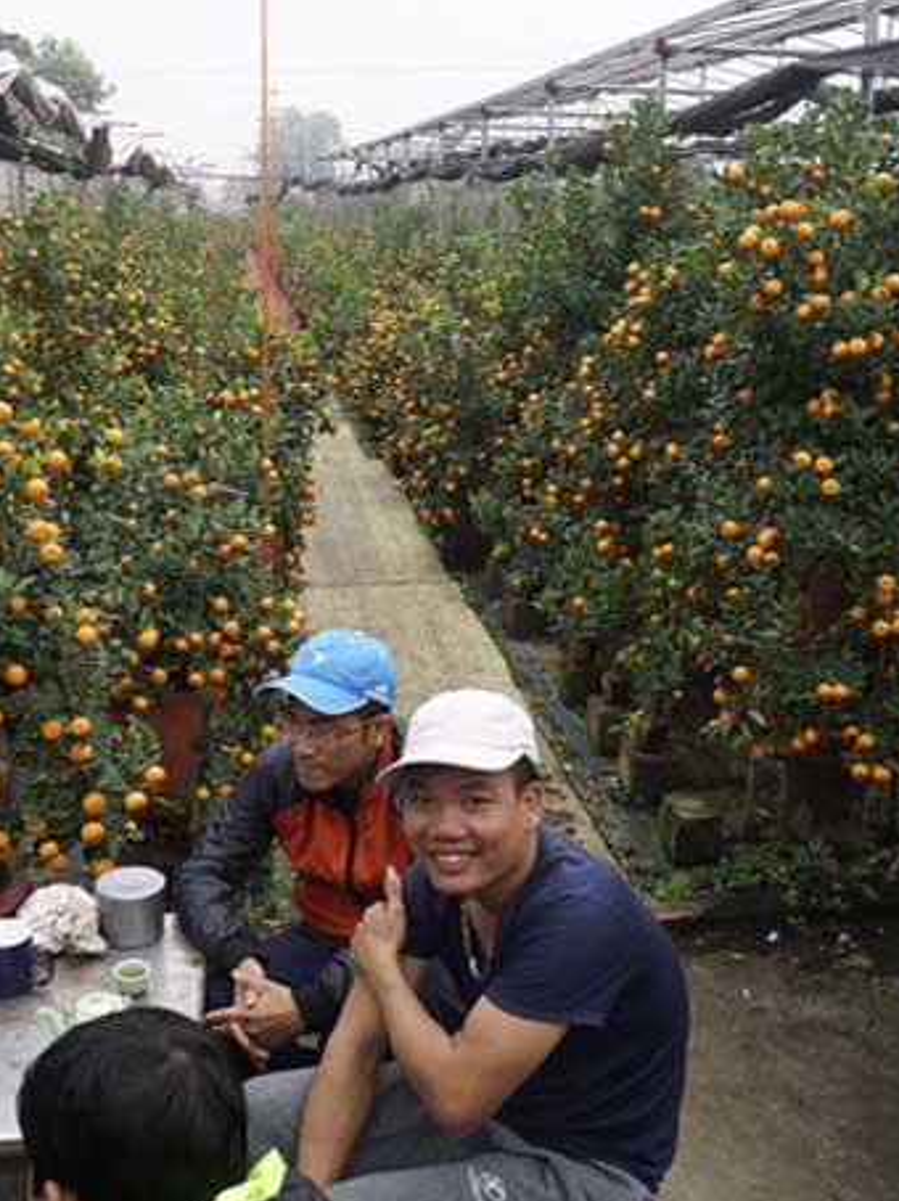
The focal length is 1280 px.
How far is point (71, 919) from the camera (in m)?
2.635
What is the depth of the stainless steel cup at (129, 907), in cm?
271.9
